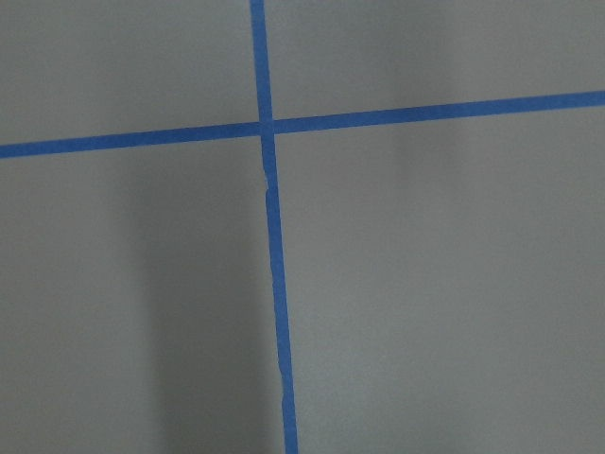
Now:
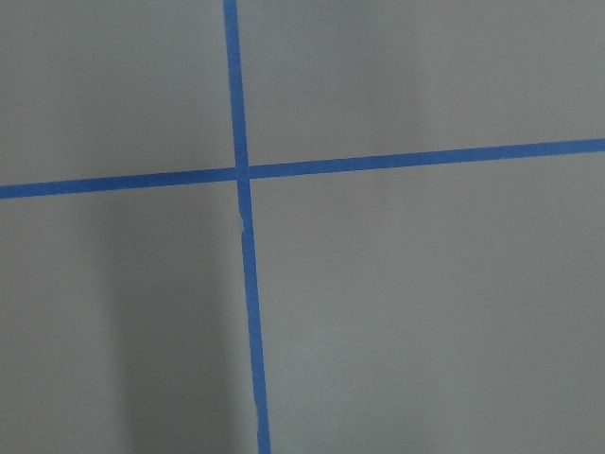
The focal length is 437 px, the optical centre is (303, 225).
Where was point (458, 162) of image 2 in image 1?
[491, 114]
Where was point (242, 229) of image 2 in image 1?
[266, 184]
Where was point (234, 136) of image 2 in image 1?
[258, 90]
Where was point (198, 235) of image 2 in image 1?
[222, 191]
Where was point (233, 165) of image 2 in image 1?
[257, 119]
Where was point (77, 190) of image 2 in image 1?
[106, 146]
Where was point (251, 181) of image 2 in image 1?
[276, 136]
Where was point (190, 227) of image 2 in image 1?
[215, 182]
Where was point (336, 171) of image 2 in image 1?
[361, 125]
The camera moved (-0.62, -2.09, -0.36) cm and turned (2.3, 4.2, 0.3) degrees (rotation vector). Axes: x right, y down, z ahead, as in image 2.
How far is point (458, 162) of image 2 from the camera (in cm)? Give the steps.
Match in image 1: (491, 114)
Lens distortion: small
Corrected for the turn = (491, 114) rotated by (-2.3, -4.2, -0.3) degrees = (452, 134)
Parallax in y = 134 − 162 = -28 px
Pixels from centre = 134 − 225 = -91 px
Depth = (focal length × move down − pixels from centre × move ahead) ÷ parallax = (437 × (-2.09) − (-91) × (-0.36)) ÷ (-28) = (-913.33 − 32.76) ÷ (-28) = -946.09 ÷ (-28) = 33.8 cm
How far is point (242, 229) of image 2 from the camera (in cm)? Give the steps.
Match in image 1: (266, 184)
Lens distortion: small
Corrected for the turn = (266, 184) rotated by (-2.3, -4.2, -0.3) degrees = (233, 202)
Parallax in y = 202 − 229 = -27 px
Pixels from centre = 202 − 225 = -23 px
Depth = (focal length × move down − pixels from centre × move ahead) ÷ parallax = (437 × (-2.09) − (-23) × (-0.36)) ÷ (-27) = (-913.33 − 8.28) ÷ (-27) = -921.61 ÷ (-27) = 34.1 cm
